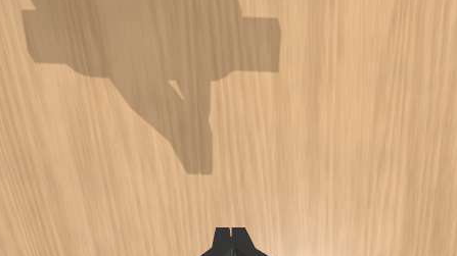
lateral gap from the gripper to point [1, 14] - left 11.2 centimetres
sideways alignment to point [198, 53] - left 1.5 centimetres
axial distance tip to point [1, 14] - 3.6 centimetres
axial distance tip to point [198, 53] - 3.3 centimetres
